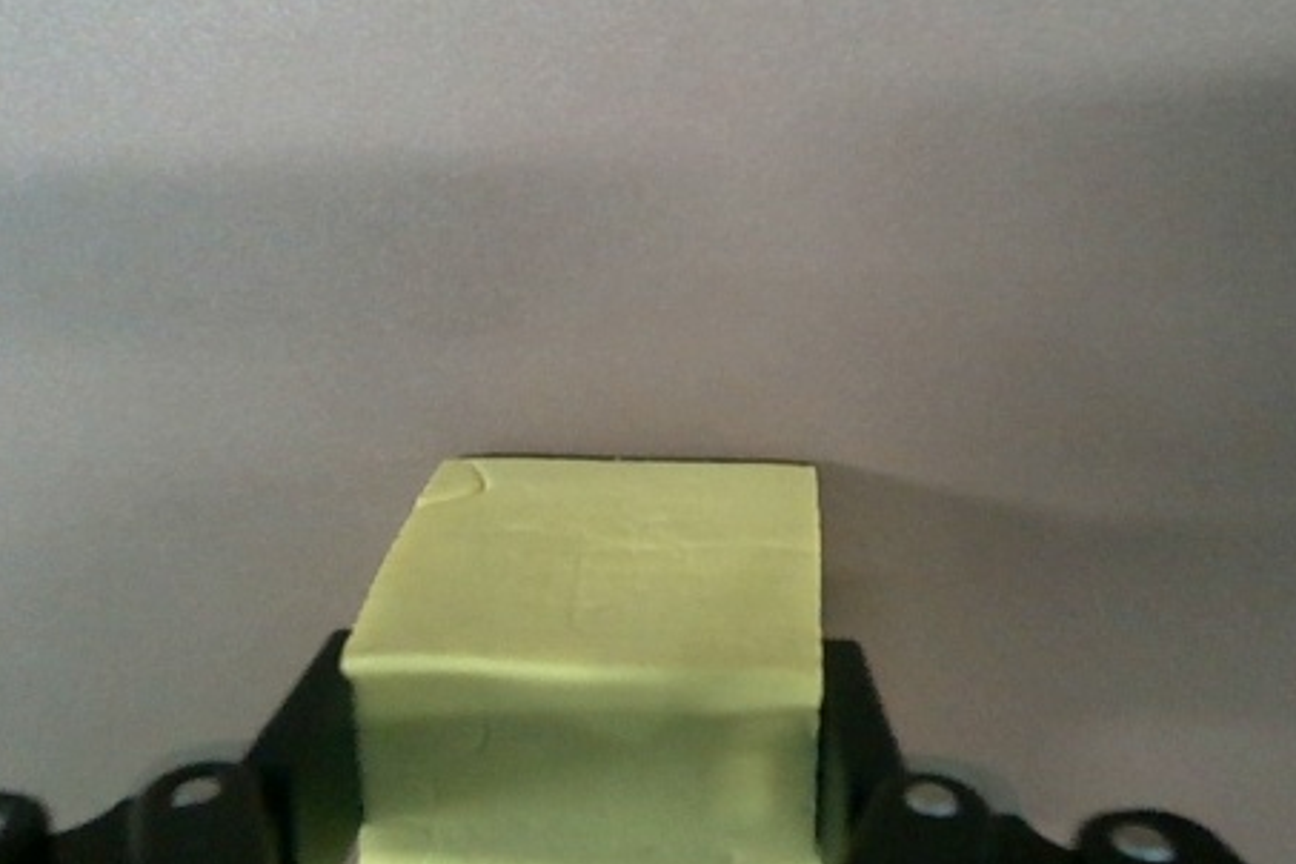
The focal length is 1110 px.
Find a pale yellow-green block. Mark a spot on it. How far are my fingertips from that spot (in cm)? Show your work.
Where the fingertips would meet: at (594, 723), depth ≈ 16.4 cm
Pale yellow-green block: at (582, 656), depth ≈ 13.7 cm
Ahead = object depth − fingertip depth = 13.7 − 16.4 = -2.7 cm
Right of the fingertips ≈ 0.0 cm
Down from the fingertips ≈ -1.9 cm
Distance = √(ahead² + right² + down²) = √((-2.7)² + 0.0² + (-1.9)²) = 3.3 cm
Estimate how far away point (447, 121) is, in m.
0.18
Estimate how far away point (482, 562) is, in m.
0.16
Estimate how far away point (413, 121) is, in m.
0.18
